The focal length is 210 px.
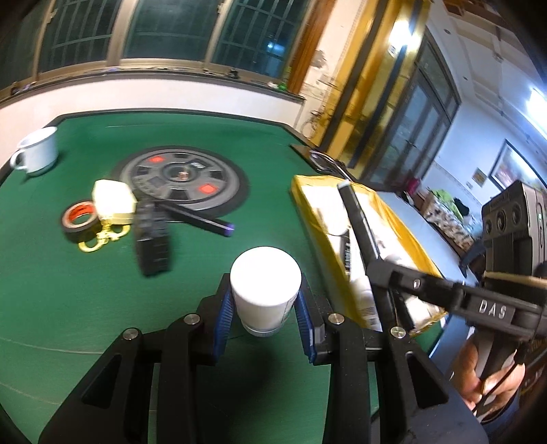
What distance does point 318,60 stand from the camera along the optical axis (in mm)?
1208

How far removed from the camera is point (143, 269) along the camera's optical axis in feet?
0.528

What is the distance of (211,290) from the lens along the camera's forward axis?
0.185 m

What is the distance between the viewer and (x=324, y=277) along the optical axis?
23.4 centimetres

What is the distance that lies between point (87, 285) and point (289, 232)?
25.1 cm

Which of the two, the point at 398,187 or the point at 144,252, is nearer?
the point at 144,252

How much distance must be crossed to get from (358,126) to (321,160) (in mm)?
1192

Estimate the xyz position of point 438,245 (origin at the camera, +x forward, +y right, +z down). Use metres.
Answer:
(2.314, 2.596, 0.308)

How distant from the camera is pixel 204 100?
3.758ft

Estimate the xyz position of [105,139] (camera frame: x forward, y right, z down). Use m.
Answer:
(0.336, -0.341, -0.185)

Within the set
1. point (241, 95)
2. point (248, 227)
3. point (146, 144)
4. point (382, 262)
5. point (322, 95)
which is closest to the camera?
point (382, 262)

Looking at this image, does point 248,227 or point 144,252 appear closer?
point 144,252

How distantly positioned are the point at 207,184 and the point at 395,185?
3.701 m

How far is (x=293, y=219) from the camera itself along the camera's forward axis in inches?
12.23

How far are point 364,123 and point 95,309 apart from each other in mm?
1770

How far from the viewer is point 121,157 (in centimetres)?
30.1

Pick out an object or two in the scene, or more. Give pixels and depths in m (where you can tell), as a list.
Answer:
- round grey disc (181,180): 0.297 m
- held marker (359,222): 0.148 m
- white plastic bottle (265,290): 0.088 m
- yellow tray (305,194)
- purple-capped marker (202,222): 0.236 m
- black block (152,242): 0.150 m

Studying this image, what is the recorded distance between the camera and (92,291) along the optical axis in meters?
0.136
